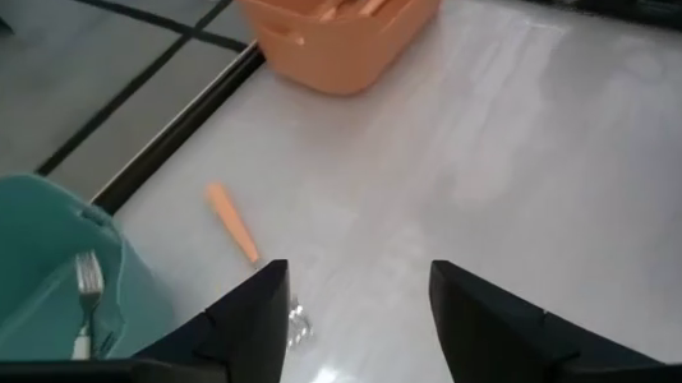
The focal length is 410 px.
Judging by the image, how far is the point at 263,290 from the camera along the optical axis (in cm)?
8.5

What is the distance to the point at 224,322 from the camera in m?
0.069

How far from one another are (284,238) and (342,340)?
0.122 meters

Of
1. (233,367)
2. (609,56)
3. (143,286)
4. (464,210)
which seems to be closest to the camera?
(233,367)

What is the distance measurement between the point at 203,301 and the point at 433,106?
1.116 feet

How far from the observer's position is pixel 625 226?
39.0 centimetres

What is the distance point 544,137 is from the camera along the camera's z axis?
458 millimetres

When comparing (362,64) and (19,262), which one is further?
(362,64)

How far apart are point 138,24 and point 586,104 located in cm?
214.6

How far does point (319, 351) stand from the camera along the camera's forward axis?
35.5cm

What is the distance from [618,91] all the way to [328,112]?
331 millimetres

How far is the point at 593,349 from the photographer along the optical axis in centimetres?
6.2

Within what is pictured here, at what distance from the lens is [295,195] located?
0.454m

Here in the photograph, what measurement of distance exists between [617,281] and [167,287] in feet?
1.372

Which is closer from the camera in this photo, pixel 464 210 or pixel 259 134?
pixel 464 210

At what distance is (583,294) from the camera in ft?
1.183

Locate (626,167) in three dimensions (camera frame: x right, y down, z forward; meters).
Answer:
(0.284, -0.023, 0.424)

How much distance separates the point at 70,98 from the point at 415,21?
70.22 inches

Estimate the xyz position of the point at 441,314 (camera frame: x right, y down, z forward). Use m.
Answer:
(0.023, 0.029, 0.097)

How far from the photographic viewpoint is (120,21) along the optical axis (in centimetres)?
207.2

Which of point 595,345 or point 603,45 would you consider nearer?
point 595,345

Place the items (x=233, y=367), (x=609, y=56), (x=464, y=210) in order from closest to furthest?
(x=233, y=367)
(x=464, y=210)
(x=609, y=56)

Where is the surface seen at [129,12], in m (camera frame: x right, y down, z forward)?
(-1.108, -0.938, 2.131)
